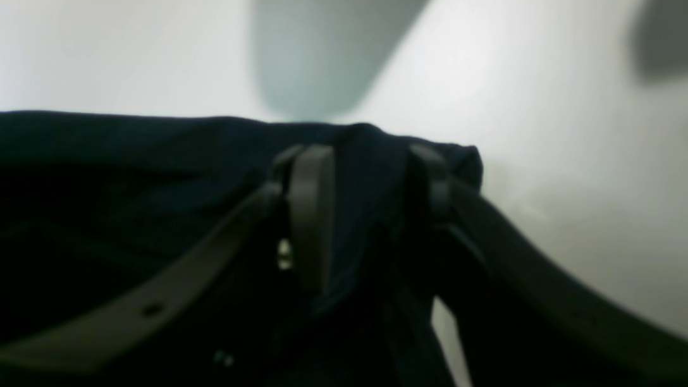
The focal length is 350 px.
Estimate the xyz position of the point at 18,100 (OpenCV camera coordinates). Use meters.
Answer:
(-0.191, -0.055, 0.212)

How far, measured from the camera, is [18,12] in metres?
0.217

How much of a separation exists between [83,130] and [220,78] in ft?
0.233

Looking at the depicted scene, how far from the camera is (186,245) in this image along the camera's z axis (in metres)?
0.162

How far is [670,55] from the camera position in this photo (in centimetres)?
17.9

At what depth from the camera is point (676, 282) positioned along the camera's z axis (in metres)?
0.170

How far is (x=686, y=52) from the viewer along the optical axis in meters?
0.179

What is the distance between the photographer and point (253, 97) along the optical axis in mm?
198

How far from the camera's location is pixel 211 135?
0.165 meters

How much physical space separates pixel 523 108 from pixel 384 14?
0.310ft

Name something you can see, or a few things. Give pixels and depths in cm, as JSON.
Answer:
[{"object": "T-shirt", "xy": [118, 172], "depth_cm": 16.5}]

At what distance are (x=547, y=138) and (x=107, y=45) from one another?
0.257 meters

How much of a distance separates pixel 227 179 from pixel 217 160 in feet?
0.033

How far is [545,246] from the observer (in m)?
0.177

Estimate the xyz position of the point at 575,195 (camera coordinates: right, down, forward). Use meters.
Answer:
(0.124, 0.001, 0.178)
